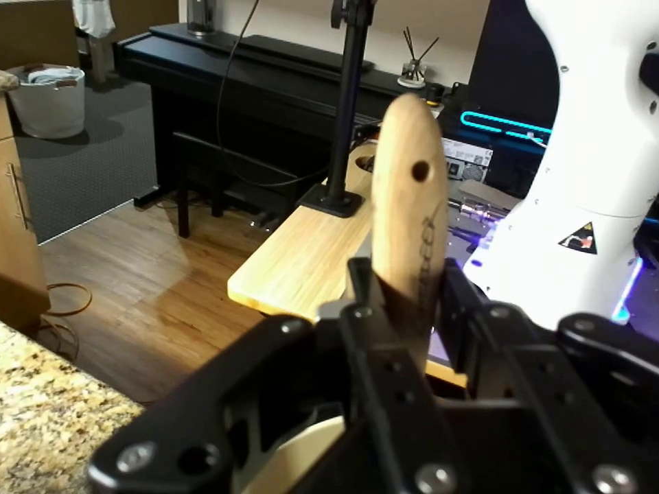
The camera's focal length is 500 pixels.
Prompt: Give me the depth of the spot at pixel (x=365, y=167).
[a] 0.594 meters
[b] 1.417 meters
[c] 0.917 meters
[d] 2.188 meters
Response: c

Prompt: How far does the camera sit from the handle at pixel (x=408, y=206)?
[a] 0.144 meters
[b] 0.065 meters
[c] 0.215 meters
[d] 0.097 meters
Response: a

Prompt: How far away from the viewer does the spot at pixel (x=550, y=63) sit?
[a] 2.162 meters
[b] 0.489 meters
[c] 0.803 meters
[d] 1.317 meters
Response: c

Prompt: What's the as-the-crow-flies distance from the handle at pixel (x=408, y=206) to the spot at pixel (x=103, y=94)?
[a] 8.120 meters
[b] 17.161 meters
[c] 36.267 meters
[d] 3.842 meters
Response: d

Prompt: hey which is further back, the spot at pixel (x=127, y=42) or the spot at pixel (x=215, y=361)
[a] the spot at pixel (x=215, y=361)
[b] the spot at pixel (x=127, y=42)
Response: b

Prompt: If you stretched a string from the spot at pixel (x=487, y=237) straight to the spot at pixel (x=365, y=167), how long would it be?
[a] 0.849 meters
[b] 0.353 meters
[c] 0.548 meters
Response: b

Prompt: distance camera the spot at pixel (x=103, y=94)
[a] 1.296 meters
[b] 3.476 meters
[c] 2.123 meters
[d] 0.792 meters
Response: b

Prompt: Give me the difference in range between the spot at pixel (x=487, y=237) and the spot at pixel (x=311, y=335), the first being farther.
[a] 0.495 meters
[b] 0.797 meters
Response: a

